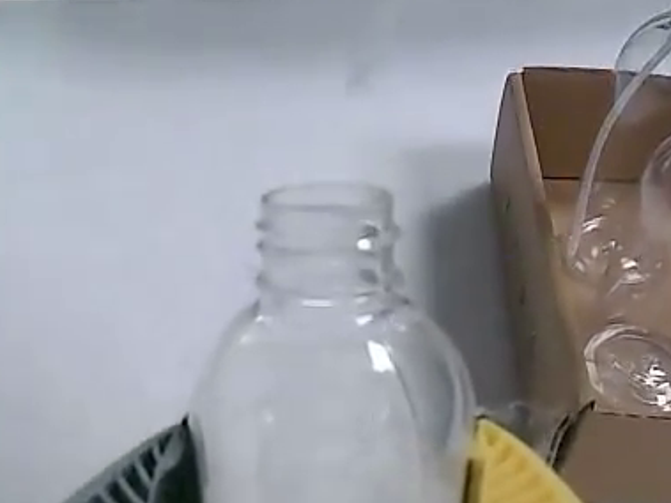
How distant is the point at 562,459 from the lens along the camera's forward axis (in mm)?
225

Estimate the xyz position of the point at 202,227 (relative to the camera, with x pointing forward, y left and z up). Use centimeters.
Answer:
(31.8, 5.3, 1.0)

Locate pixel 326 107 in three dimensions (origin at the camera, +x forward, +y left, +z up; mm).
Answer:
(374, 4, 67)

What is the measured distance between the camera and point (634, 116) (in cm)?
26.3

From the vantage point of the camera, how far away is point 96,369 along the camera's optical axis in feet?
0.883

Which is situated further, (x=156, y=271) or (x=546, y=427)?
(x=156, y=271)

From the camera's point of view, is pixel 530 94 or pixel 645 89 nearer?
pixel 645 89

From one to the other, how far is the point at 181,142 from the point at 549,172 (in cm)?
15.9

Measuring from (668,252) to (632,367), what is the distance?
0.054 metres

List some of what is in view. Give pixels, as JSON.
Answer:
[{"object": "clear plastic bottle", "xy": [324, 372]}]

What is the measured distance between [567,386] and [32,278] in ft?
0.644

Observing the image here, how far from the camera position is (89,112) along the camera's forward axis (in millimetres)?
370

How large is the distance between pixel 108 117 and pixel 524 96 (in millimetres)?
185

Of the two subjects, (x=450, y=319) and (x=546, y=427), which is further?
(x=450, y=319)

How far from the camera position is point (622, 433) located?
0.212 meters

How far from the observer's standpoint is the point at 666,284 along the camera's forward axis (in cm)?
25.2

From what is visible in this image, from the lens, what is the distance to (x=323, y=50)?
1.334ft

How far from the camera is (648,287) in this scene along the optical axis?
27.6 centimetres
